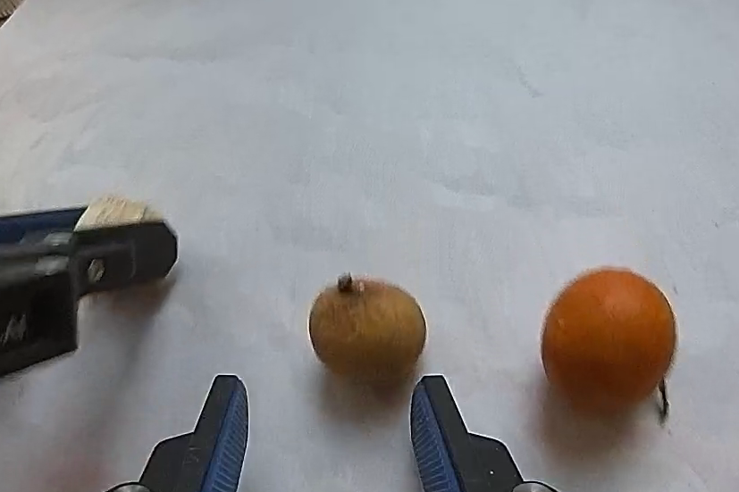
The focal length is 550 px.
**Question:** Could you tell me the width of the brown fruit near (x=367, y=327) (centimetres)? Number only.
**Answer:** 2.7

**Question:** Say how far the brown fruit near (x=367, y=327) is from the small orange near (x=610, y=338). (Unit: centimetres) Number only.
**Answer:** 5.3

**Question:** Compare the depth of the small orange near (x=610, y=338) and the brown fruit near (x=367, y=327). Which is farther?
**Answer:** brown fruit

